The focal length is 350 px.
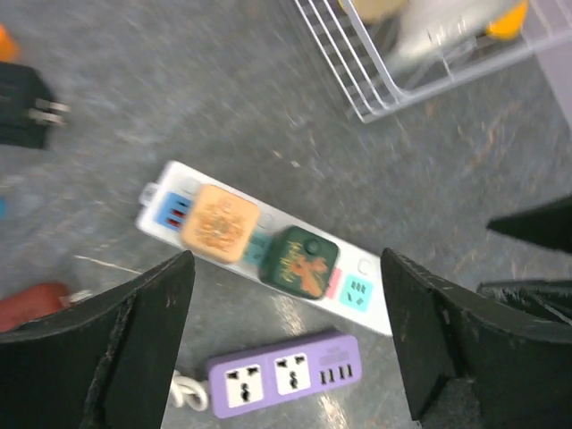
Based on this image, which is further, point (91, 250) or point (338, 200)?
point (338, 200)

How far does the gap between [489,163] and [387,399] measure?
1.198 feet

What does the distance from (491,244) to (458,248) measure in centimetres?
5.9

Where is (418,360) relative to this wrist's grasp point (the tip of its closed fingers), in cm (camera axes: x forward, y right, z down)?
(-4.2, 4.1, 2.6)

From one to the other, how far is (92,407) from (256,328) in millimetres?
316

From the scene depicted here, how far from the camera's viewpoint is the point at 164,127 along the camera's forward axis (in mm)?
392

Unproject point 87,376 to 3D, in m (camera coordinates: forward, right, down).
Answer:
(0.073, -0.043, 0.034)

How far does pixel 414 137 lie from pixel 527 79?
270mm

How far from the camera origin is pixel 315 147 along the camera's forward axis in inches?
17.39

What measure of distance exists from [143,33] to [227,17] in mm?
105

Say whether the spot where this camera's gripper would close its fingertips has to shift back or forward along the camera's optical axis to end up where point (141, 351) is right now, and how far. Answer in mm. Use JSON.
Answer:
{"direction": "back", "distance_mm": 51}

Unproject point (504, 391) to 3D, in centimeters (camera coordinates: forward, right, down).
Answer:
(6.5, 4.0, 3.3)

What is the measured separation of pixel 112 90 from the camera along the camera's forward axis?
383 millimetres

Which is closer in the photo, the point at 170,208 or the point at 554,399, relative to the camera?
the point at 554,399

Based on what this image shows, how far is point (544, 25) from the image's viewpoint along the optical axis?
0.609m

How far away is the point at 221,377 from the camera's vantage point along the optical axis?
32.6 centimetres

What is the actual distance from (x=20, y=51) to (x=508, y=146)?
0.648m

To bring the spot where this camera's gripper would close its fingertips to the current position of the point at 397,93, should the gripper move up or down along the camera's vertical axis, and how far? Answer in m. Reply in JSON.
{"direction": "up", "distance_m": 0.142}

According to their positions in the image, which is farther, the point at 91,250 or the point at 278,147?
the point at 278,147

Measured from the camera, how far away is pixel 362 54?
0.487 m

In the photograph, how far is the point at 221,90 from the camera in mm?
420

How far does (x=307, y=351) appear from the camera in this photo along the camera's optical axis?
14.11 inches

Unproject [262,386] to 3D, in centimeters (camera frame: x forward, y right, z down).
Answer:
(33.7, -2.8, 16.5)

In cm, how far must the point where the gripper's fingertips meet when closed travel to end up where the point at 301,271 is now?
16.8

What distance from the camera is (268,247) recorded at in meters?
0.369

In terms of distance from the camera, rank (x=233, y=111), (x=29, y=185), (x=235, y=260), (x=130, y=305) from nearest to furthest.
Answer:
(x=130, y=305) < (x=235, y=260) < (x=29, y=185) < (x=233, y=111)

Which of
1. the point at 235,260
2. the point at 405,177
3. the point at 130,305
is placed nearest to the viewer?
the point at 130,305
